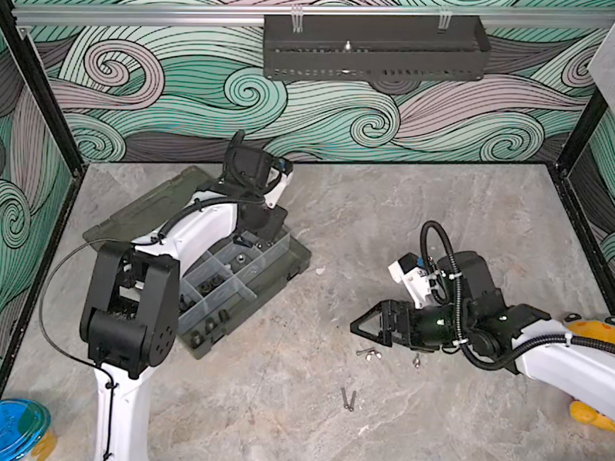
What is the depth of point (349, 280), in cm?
102.8
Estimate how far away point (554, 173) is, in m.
1.234
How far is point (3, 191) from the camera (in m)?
0.983
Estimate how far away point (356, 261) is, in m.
1.061
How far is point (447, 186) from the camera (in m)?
1.200
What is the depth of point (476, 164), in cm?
125.3
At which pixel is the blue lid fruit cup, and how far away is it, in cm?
(14, 433), 74.4 cm
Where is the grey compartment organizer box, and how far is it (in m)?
(240, 275), 0.978 m
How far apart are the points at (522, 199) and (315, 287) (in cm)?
53.2
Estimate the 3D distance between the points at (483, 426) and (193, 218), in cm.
59.4
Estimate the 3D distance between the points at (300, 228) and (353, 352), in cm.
30.1
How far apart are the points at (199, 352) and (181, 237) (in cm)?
36.8
